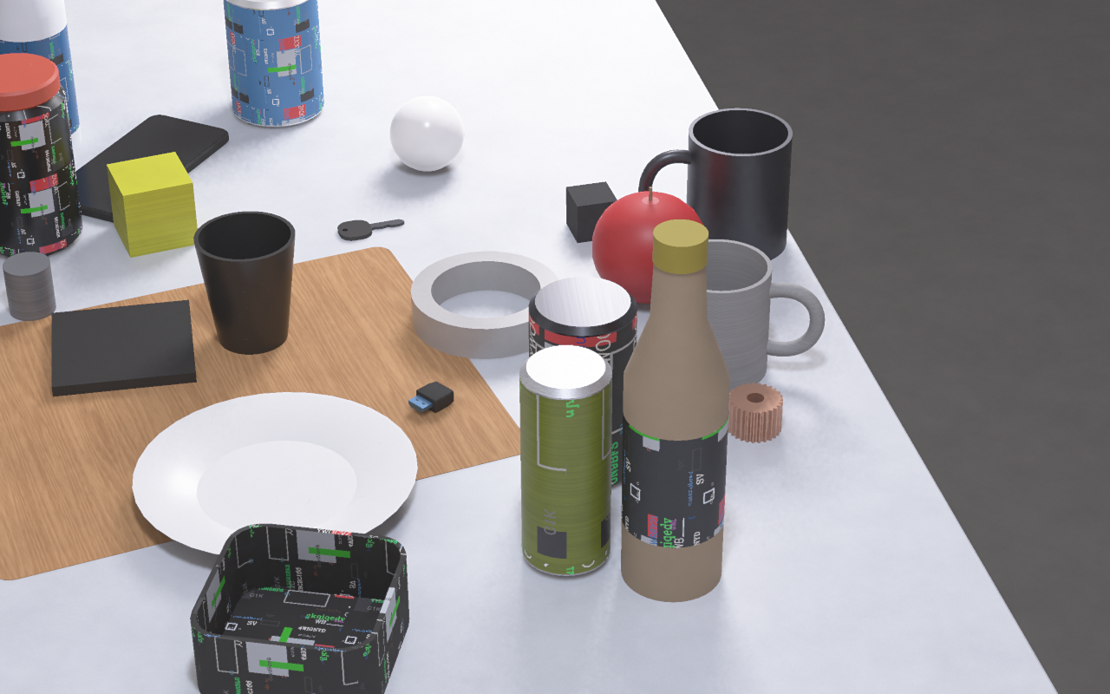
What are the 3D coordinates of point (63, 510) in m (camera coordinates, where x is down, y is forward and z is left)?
(0.101, 1.444, 0.303)

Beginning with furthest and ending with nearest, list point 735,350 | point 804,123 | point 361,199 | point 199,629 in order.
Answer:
1. point 804,123
2. point 361,199
3. point 735,350
4. point 199,629

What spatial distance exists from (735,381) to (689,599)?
0.222m

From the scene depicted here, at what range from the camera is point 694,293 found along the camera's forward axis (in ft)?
4.177

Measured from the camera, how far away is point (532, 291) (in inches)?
64.71

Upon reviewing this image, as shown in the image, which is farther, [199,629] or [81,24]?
[81,24]

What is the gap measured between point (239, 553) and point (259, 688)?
100 mm

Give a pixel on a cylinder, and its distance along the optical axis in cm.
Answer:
(29, 286), 161.6 cm

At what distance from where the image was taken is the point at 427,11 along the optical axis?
2.062 meters

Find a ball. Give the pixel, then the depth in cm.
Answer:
[427,134], 177.5 cm

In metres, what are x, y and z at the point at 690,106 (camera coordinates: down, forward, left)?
(-0.196, 1.905, -0.110)

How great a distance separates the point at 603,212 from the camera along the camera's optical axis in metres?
1.711

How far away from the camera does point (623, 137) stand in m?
1.859

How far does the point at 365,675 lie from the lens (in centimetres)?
127.2

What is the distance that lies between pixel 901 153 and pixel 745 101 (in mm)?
259

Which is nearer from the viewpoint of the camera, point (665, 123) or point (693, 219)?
point (693, 219)

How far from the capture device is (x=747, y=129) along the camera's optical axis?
1709 millimetres

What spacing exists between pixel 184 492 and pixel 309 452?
8.7cm

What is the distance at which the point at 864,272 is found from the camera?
9.740 feet
